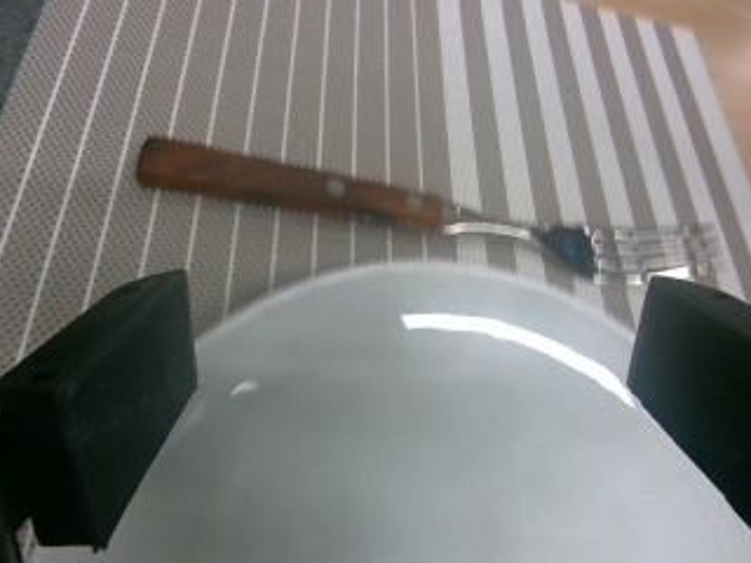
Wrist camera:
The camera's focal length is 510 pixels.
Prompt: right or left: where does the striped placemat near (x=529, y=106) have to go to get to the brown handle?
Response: Left.

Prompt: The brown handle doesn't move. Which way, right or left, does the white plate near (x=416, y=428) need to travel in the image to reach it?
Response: Left.

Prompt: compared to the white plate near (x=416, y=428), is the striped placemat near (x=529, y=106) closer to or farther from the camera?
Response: Farther.

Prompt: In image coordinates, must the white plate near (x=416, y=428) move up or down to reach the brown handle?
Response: Up.

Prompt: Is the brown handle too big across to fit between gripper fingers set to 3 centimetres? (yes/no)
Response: No.

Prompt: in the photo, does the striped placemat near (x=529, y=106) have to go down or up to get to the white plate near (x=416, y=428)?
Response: Down.

